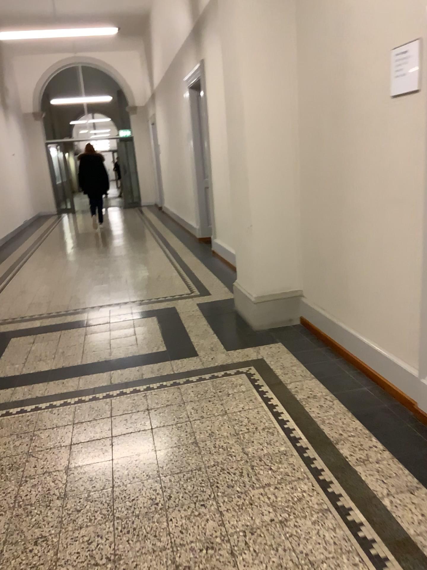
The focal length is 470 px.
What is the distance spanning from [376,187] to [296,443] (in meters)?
1.37

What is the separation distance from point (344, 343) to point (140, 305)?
6.69 ft

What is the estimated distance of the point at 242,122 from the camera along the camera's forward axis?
3387 millimetres

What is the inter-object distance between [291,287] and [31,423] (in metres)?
2.11

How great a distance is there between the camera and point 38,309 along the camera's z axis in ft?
14.6

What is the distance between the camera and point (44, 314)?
4328 mm

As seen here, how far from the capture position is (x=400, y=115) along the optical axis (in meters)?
2.21

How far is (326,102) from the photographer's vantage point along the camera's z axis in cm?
293

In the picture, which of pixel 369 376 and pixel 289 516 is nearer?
pixel 289 516

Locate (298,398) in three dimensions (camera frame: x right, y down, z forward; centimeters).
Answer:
(47, 66, 259)

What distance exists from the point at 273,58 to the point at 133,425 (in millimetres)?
2540

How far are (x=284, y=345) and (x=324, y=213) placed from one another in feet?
3.09

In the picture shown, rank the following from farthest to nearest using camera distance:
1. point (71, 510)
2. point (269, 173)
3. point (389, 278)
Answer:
point (269, 173), point (389, 278), point (71, 510)

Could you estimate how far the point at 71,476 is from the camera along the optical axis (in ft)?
6.90

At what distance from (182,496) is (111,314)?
98.3 inches

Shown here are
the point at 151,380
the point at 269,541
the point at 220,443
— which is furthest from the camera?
the point at 151,380

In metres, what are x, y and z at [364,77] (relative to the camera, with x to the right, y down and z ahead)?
(0.79, -1.05, 2.47)

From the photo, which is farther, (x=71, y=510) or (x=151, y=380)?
(x=151, y=380)

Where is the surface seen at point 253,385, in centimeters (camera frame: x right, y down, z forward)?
(24, 63, 280)

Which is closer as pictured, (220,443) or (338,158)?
(220,443)

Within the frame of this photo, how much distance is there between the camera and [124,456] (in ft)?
7.27

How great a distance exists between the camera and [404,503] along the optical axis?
1.77 metres

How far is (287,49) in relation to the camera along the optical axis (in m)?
3.26
